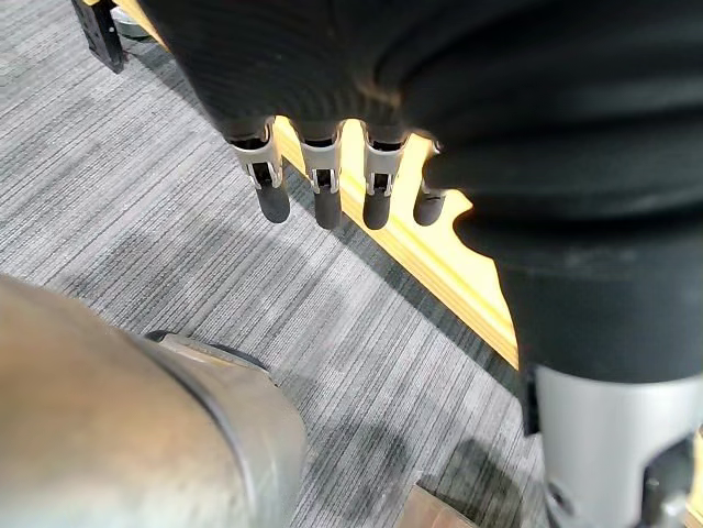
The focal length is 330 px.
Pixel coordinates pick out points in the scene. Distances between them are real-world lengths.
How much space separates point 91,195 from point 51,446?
0.512m

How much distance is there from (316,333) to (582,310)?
51.2cm

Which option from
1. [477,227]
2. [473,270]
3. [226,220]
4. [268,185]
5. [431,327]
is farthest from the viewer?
[431,327]

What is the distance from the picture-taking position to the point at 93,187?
462 millimetres

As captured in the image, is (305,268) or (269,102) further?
(305,268)

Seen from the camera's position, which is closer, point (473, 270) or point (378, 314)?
point (473, 270)

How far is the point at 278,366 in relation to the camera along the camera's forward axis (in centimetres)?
51.2

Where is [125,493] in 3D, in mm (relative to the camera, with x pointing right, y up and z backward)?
(-60, -55, -84)

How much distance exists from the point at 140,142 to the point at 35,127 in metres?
0.126

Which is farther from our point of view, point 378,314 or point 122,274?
point 378,314

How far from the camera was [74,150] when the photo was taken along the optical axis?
18.16 inches

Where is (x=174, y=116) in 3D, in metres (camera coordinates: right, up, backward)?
(-0.293, 0.246, -0.518)

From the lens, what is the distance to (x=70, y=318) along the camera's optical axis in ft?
0.356

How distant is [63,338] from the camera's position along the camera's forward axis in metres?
0.098

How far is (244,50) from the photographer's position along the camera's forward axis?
6.0 cm

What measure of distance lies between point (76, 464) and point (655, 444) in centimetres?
11.7

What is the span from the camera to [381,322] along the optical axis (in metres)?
0.590

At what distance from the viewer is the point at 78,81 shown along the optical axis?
0.477 m

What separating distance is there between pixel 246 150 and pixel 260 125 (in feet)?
0.077

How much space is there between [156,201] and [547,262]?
21.95 inches

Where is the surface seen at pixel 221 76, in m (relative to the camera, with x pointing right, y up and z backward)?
(-0.029, 0.041, -0.068)

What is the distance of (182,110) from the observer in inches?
20.65

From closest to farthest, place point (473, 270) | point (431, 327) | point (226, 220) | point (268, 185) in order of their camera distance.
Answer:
point (268, 185)
point (473, 270)
point (226, 220)
point (431, 327)
